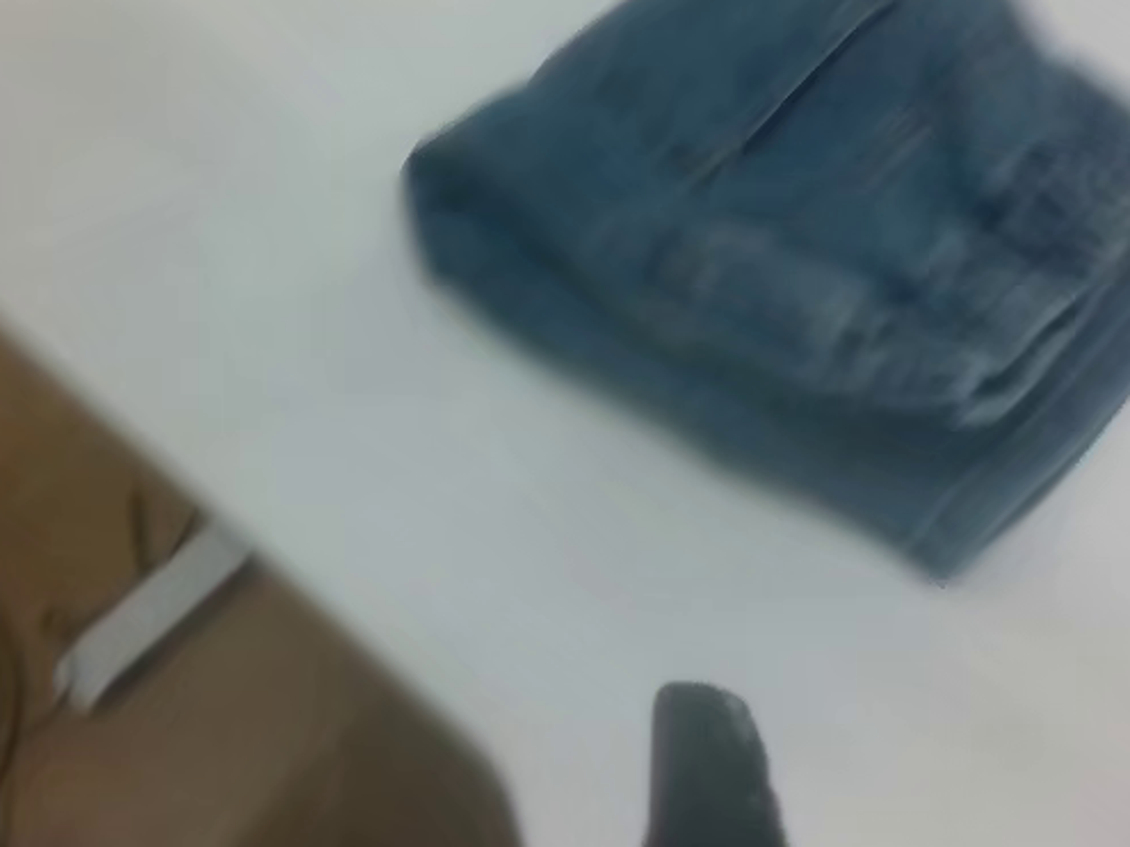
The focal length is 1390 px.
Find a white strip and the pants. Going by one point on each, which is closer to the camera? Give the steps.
White strip: pixel (151, 612), depth ~ 125.3 cm
Pants: pixel (834, 234), depth ~ 52.2 cm
Comparison: 52.2 < 125.3
Answer: pants
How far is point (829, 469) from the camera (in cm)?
48.2
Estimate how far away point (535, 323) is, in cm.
53.0
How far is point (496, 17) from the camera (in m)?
0.645
